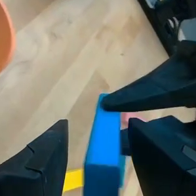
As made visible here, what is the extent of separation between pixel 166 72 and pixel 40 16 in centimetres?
25.5

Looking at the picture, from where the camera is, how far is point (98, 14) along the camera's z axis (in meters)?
0.44

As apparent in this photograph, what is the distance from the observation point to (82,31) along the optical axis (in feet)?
1.29

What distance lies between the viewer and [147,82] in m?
0.13

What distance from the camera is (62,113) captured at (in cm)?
33.1

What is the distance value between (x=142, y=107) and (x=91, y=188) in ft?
0.18

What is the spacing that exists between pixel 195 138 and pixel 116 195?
0.09 metres

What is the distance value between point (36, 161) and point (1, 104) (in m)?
0.22

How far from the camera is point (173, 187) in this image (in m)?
0.07

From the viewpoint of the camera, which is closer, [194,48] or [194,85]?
[194,85]

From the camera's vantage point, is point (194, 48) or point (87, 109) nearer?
point (194, 48)

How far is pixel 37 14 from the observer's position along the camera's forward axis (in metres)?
0.32

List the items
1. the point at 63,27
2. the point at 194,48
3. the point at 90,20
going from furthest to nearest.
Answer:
the point at 90,20, the point at 63,27, the point at 194,48

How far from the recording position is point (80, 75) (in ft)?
1.22

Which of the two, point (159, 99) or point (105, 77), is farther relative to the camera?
point (105, 77)

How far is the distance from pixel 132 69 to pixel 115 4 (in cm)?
15.3

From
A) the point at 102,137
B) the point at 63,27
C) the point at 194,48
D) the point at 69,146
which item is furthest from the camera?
the point at 63,27

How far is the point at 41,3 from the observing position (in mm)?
331

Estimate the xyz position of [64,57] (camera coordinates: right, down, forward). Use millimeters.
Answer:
(-56, -68, 351)

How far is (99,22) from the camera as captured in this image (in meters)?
0.43

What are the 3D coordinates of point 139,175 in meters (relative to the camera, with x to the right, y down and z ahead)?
(0.018, 0.034, 0.096)

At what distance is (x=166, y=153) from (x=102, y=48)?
378mm

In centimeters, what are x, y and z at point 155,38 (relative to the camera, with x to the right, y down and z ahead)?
(16.1, -16.9, 61.5)
